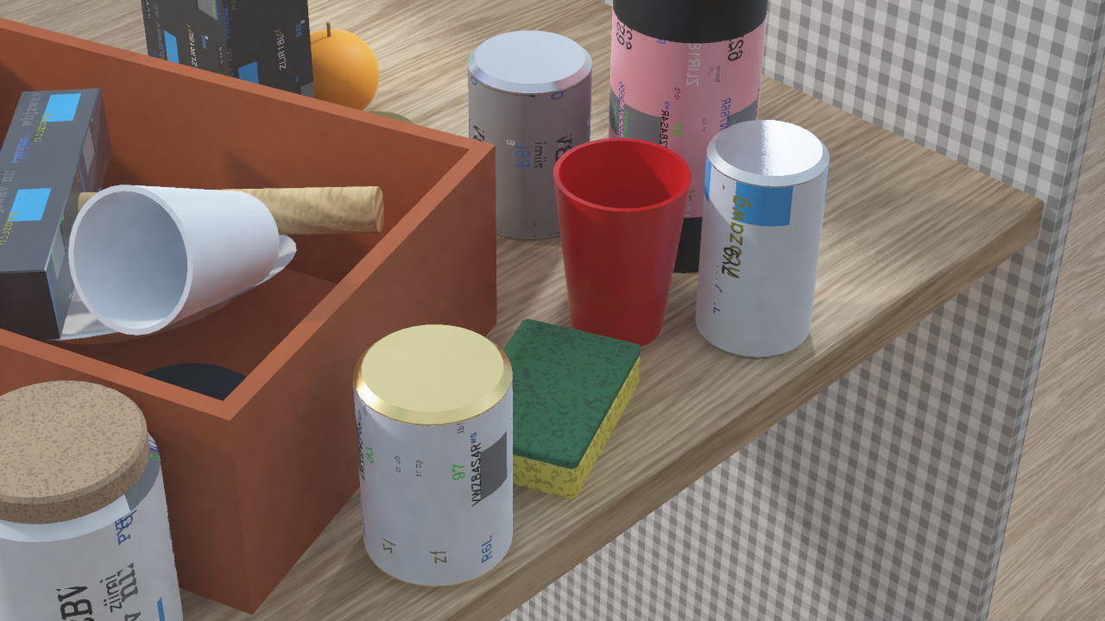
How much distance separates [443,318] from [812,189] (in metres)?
0.209

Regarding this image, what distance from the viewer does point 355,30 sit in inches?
54.09

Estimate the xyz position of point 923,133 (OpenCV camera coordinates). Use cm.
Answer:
(24.6, -11.8, 124.6)

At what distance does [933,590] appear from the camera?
1429 mm

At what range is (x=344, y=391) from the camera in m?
0.924

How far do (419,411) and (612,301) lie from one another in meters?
0.222

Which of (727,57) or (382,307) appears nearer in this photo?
(382,307)

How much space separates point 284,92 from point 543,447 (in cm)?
26.3

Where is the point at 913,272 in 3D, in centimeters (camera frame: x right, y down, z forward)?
(21.8, -2.3, 113.2)

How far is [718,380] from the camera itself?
1.045 m

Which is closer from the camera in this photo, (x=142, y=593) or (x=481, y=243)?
(x=142, y=593)

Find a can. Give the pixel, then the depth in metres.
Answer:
[760,237], 1.008 metres

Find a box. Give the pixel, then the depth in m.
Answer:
(45, 203), 0.975 m

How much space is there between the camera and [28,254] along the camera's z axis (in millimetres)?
935

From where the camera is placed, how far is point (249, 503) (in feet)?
2.831

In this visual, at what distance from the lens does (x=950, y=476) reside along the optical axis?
136.4cm

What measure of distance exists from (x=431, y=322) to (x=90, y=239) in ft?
0.609

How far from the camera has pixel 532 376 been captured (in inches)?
39.46
